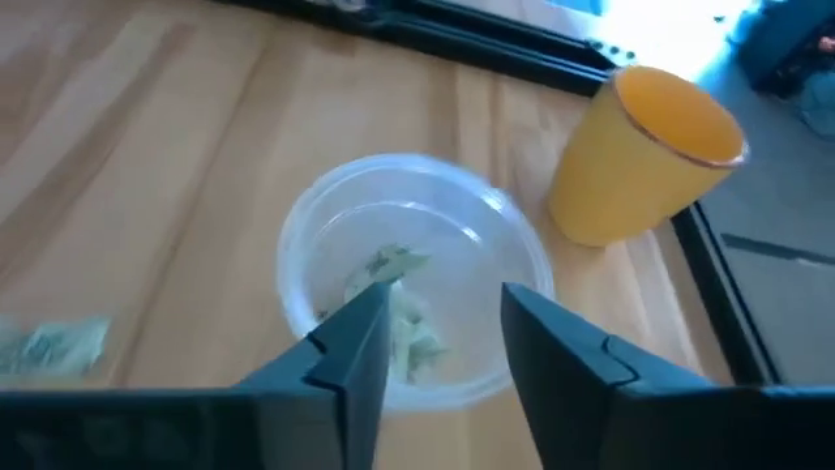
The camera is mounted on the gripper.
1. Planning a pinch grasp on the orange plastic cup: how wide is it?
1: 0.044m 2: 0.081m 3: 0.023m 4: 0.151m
2
